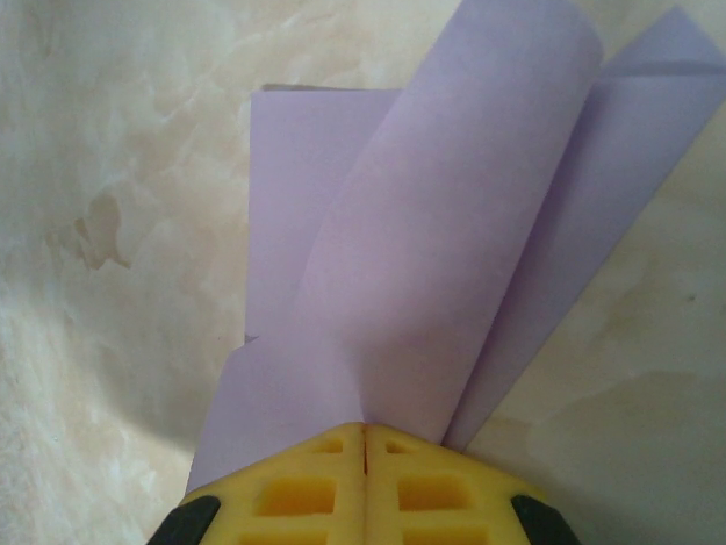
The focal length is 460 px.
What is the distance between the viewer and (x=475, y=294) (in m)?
0.08

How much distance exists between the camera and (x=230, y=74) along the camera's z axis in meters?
0.11

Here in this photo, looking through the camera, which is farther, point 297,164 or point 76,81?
point 76,81

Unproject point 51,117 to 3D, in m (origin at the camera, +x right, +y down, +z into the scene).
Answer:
(-0.125, -0.062, 0.181)

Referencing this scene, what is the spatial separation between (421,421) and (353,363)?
0.69 inches

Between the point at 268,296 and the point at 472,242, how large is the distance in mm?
53

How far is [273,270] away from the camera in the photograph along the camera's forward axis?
0.11 meters

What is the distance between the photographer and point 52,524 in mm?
247

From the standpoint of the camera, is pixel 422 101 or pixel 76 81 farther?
pixel 76 81

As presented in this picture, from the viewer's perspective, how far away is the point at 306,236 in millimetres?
98

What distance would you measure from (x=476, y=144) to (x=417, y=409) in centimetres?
4.8

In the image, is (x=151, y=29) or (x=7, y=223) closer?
(x=151, y=29)

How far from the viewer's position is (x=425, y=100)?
0.08 m

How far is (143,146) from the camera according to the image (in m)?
0.14

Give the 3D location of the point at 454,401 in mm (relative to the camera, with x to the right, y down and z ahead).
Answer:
(16, 23, 80)

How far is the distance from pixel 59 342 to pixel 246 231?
151mm

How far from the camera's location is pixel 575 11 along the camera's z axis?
0.06 m
